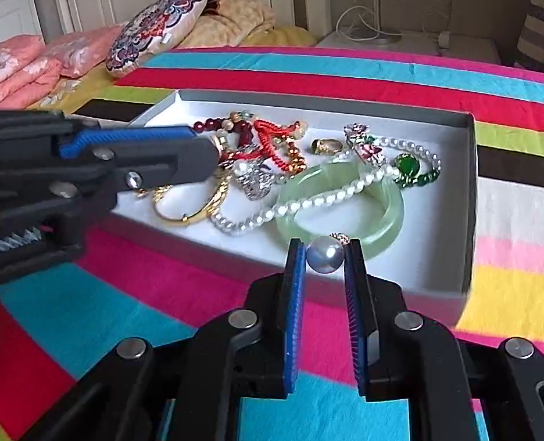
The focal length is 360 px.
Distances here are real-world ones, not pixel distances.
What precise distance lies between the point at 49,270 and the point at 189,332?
134mm

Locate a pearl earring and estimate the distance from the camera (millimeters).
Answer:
[328, 253], 121 millimeters

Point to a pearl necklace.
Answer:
(320, 195)

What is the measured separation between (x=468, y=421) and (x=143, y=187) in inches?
4.52

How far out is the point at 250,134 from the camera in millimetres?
302

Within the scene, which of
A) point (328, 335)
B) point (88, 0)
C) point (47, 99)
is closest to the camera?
point (328, 335)

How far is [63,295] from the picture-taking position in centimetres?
21.9

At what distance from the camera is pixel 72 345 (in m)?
0.190

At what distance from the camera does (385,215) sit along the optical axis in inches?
7.70

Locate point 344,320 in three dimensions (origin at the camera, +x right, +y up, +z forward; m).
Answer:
(0.036, -0.053, 0.180)

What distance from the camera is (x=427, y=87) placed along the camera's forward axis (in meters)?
0.348

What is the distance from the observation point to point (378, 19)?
89.4 cm

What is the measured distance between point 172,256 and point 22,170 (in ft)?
0.489

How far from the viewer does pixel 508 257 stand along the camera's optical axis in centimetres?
18.1

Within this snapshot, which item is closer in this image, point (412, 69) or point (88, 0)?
point (412, 69)

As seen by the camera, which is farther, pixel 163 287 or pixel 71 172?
pixel 163 287

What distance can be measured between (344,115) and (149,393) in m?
0.268

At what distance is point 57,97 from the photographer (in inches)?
39.76

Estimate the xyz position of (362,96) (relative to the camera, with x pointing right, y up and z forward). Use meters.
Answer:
(0.094, 0.129, 0.349)
